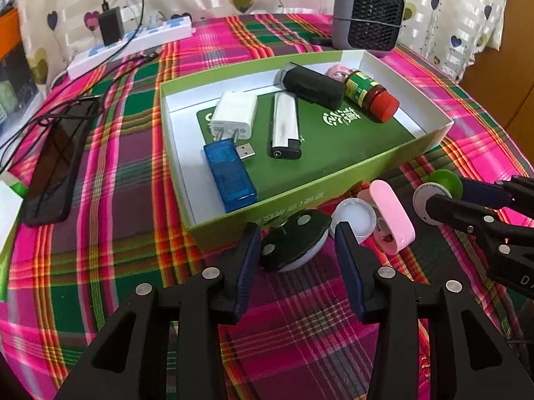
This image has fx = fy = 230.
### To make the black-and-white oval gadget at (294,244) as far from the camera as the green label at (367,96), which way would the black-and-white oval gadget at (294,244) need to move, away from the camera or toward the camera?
Away from the camera.

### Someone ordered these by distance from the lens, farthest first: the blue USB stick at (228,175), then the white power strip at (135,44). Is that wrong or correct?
Wrong.

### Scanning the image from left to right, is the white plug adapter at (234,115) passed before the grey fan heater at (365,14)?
Yes.

